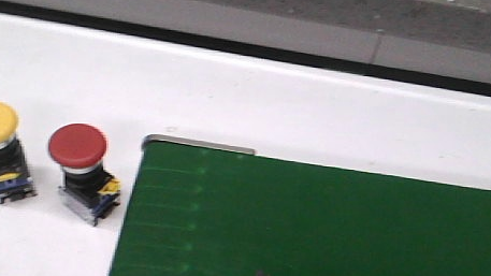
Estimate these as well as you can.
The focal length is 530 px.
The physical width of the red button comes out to 36 mm.
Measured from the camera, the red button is 354 mm away.
